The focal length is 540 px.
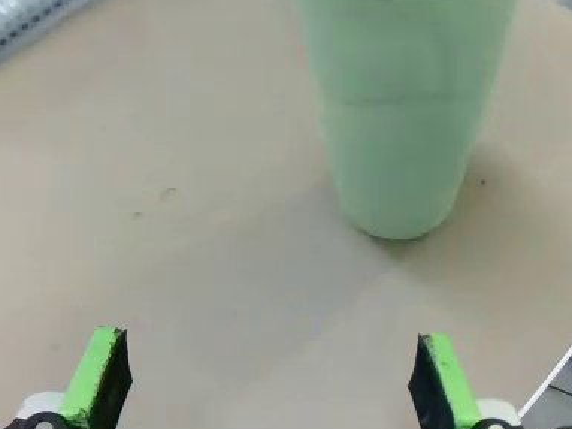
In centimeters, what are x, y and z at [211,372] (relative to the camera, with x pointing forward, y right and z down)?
(25.7, -3.6, 7.9)

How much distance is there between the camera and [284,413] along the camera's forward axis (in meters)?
0.243

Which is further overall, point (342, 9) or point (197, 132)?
point (197, 132)

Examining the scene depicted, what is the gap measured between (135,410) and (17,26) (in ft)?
1.133

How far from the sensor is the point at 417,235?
0.277m

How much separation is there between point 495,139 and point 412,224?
89 mm

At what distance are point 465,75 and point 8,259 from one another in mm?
280

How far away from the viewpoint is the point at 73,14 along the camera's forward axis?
434 millimetres

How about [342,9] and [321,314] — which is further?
[321,314]

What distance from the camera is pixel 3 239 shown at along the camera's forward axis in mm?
314

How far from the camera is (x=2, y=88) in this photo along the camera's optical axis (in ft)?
1.294

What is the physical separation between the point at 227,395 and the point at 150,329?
2.18 inches

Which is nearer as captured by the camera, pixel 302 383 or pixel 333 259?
pixel 302 383

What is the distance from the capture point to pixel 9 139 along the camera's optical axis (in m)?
0.361

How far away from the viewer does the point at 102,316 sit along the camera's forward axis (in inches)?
10.97

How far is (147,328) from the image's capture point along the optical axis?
0.273m

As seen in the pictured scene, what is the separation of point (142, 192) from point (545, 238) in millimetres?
235

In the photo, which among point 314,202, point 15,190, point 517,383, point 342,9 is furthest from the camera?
point 15,190

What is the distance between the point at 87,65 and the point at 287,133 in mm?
181

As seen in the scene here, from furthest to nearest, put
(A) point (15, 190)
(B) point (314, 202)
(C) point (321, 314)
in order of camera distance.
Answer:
(A) point (15, 190) → (B) point (314, 202) → (C) point (321, 314)

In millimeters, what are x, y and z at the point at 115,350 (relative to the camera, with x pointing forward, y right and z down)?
(129, -42, 35)

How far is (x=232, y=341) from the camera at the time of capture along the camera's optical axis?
0.264 meters

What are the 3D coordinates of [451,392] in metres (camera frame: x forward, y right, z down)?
(0.109, 0.036, 0.038)
